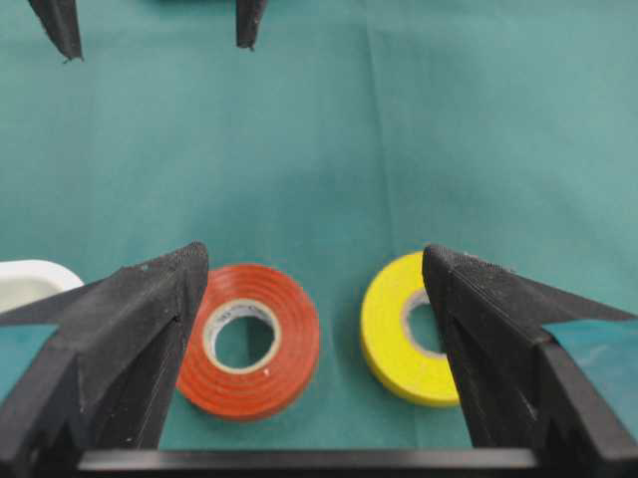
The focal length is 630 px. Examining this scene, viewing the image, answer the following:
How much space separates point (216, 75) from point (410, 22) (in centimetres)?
13.3

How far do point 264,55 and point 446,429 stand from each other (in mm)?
252

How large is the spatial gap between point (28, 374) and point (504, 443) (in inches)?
3.38

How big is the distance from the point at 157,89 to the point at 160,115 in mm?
20

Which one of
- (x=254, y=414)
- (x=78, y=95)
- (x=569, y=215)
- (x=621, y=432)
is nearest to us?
(x=621, y=432)

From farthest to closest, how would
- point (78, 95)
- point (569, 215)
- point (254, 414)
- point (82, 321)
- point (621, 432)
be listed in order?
point (78, 95)
point (569, 215)
point (254, 414)
point (82, 321)
point (621, 432)

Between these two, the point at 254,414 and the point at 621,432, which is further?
the point at 254,414

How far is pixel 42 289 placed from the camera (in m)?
0.300

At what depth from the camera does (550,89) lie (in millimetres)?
396

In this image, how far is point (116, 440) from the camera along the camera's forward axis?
124mm

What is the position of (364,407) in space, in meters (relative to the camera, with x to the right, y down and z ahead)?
(0.028, 0.086, 0.312)

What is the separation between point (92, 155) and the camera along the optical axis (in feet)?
1.235

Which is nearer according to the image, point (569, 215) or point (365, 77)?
point (569, 215)

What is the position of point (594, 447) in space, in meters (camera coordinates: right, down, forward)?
(0.036, 0.027, 0.079)

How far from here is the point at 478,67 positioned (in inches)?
15.90

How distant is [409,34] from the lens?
0.416 m

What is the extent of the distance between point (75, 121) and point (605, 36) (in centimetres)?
34.4

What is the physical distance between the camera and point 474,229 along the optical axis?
1.162 feet

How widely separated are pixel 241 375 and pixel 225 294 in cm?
4.2

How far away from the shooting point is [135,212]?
1.180 ft

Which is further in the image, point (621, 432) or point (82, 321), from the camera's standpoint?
point (82, 321)

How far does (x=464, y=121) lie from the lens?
386 millimetres

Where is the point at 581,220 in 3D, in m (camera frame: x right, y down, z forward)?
(0.154, -0.008, 0.356)
